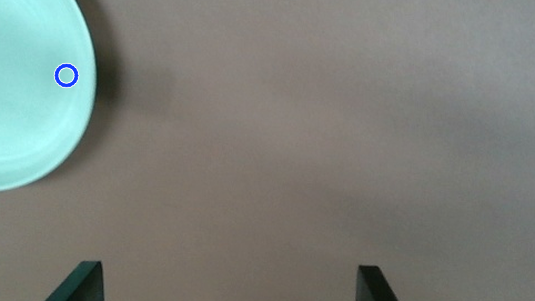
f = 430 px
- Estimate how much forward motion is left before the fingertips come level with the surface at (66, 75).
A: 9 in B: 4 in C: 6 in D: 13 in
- C
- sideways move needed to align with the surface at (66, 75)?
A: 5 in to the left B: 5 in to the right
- A
